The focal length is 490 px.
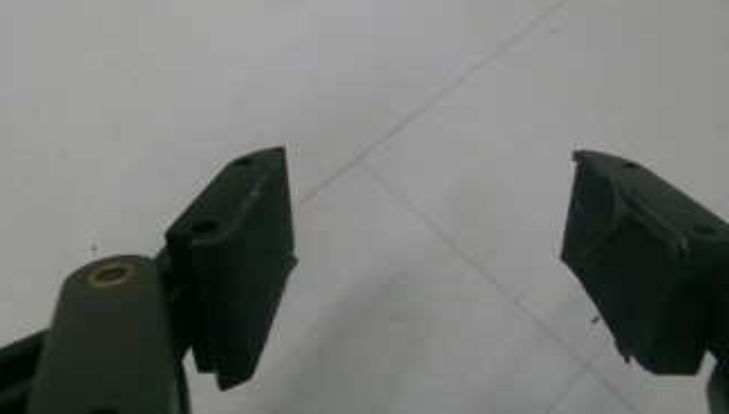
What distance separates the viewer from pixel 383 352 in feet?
0.426

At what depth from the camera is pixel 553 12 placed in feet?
0.644

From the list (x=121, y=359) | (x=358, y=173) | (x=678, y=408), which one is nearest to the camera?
(x=121, y=359)

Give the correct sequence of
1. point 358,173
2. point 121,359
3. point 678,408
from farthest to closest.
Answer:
point 358,173 > point 678,408 > point 121,359

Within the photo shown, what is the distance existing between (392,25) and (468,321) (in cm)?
12.3

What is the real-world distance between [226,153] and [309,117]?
1.22 inches

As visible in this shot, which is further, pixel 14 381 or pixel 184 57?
pixel 184 57

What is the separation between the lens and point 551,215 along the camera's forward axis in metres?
0.149

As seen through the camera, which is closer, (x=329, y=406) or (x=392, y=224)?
(x=329, y=406)

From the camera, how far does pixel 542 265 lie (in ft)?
0.463

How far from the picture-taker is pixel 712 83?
0.175m

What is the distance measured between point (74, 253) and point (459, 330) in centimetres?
11.6

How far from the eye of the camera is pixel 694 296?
0.069 m

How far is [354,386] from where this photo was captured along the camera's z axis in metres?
0.126

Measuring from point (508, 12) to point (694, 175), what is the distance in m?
0.096

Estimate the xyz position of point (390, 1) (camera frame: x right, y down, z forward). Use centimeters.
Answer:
(1.1, -8.5, 20.4)

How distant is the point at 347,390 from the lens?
0.410ft

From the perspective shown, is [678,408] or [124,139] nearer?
[678,408]

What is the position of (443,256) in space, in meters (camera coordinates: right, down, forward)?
(0.024, 0.015, 0.144)

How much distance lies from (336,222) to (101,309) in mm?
88

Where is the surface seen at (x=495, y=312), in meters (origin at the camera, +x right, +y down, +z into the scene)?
(0.037, 0.030, 0.134)

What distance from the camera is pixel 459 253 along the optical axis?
0.473ft

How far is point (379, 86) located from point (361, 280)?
77 mm
